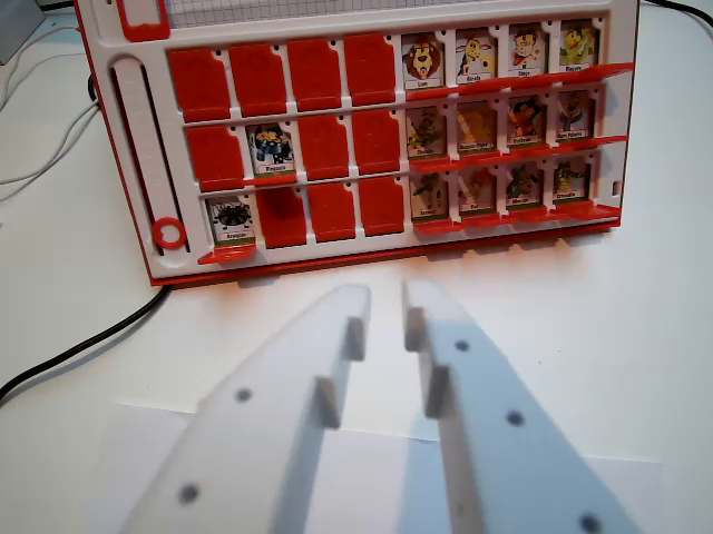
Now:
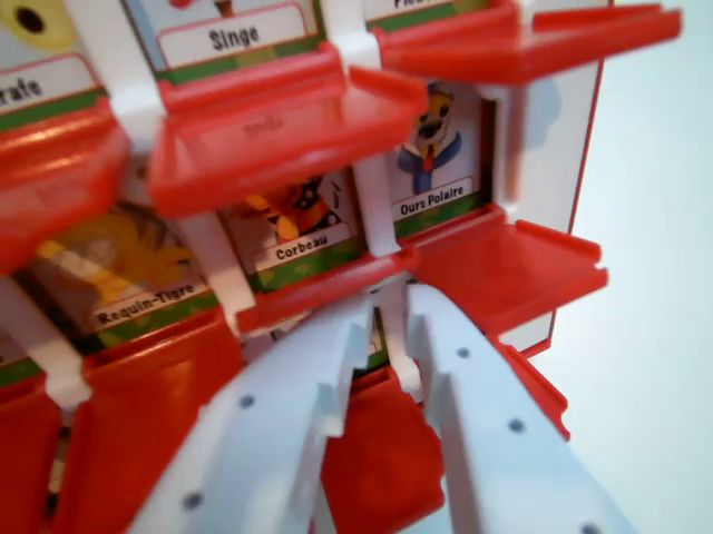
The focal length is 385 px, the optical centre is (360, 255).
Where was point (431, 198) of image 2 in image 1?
[569, 134]
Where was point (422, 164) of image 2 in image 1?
[567, 119]
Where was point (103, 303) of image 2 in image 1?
[465, 141]
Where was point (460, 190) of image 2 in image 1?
[580, 134]
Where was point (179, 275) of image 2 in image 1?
[486, 139]
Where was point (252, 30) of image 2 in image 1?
[528, 72]
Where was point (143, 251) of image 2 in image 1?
[481, 127]
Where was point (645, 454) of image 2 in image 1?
[674, 289]
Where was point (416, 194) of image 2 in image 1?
[564, 131]
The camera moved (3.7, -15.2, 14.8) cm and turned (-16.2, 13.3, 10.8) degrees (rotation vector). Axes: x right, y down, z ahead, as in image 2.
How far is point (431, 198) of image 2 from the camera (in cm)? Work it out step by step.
Match in image 1: (569, 134)
Lens distortion: small
With the camera's turn undone = (569, 134) rotated by (16.2, -13.3, -10.8) degrees = (449, -15)
Shift in y = -15 - 198 = -213 px
Pixels from centre = -15 - 255 = -270 px
Depth = (focal length * move down - pixels from centre * move ahead) / shift = (385 * (-15.2) - (-270) * 14.8) / (-213) = (-5852 - (-3996)) / (-213) = -1856 / (-213) = 8.7 cm
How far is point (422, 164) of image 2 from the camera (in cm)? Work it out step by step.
Match in image 1: (567, 119)
Lens distortion: small
With the camera's turn undone = (567, 119) rotated by (16.2, -13.3, -10.8) degrees = (446, -34)
Shift in y = -34 - 164 = -198 px
Pixels from centre = -34 - 255 = -289 px
Depth = (focal length * move down - pixels from centre * move ahead) / shift = (385 * (-15.2) - (-289) * 14.8) / (-198) = (-5852 - (-4277.2)) / (-198) = -1574.8 / (-198) = 8.0 cm
